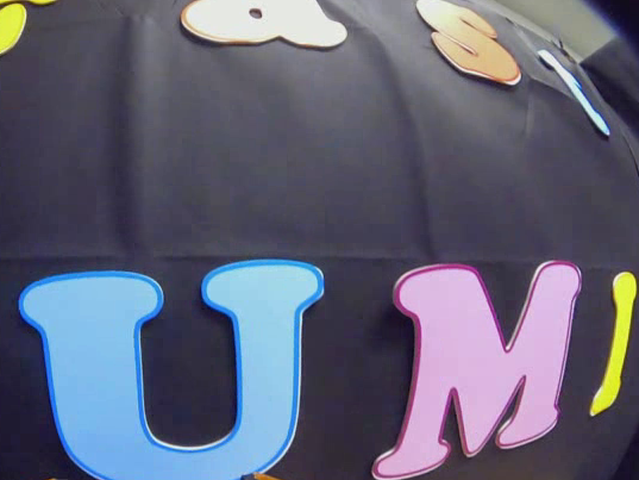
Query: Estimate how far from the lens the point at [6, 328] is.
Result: Approximately 30.2 cm.
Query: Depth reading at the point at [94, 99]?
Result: Approximately 38.0 cm.
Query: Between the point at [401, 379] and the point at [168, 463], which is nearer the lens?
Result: The point at [168, 463].
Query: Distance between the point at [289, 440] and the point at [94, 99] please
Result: Approximately 51.5 cm.
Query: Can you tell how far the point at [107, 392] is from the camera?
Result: Approximately 32.6 cm.
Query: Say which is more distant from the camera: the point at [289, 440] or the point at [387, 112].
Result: The point at [387, 112].
